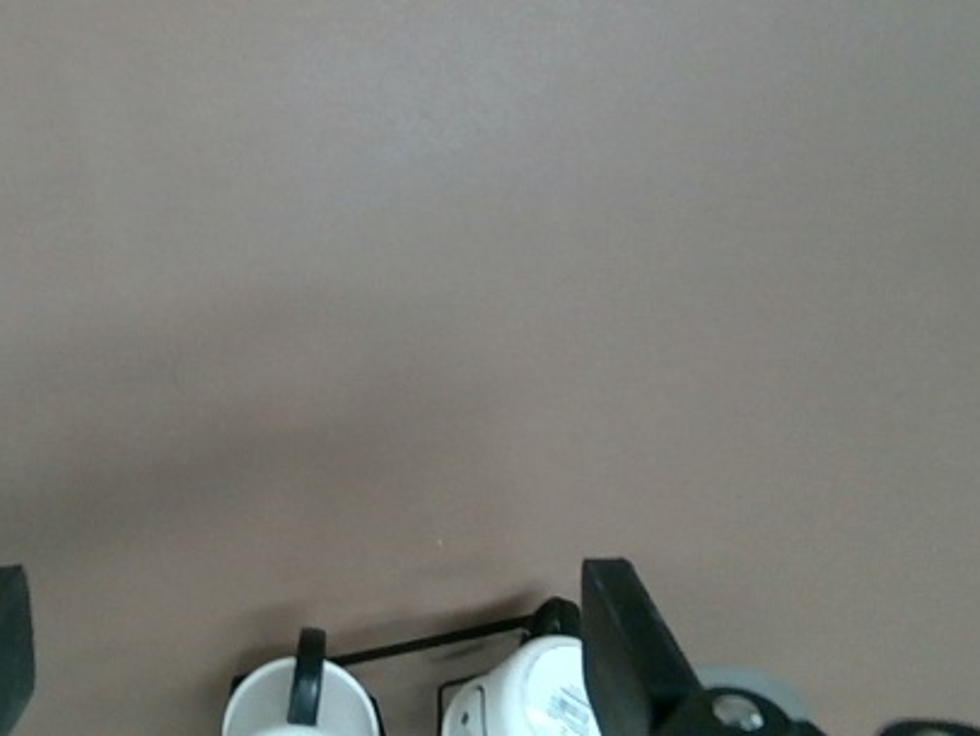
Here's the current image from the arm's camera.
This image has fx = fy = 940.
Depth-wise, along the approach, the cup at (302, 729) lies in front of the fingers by 31 cm.
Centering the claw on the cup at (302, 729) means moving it 2 cm to the left and 24 cm down.
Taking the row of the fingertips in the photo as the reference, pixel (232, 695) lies below it.
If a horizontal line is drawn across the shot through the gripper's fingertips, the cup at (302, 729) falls below it.
